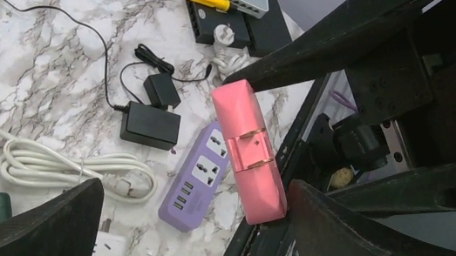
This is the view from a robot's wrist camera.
1. To widen the gap between the pink plug at (237, 106) and the black plug at (152, 126) by moving only the black plug at (152, 126), should it be shoved right or left in the image?
1: left
2: right
1
2. If a cover slid in from the right edge of the image, would the black plug at (152, 126) be hidden before or after the pink plug at (237, 106)?
1: before
2: after
2
3. Which of the pink plug at (237, 106) or the black plug at (152, 126) would a ball rolled straight from the camera at constant speed hit first, if aimed at each in turn?
1: the pink plug
2: the black plug
1
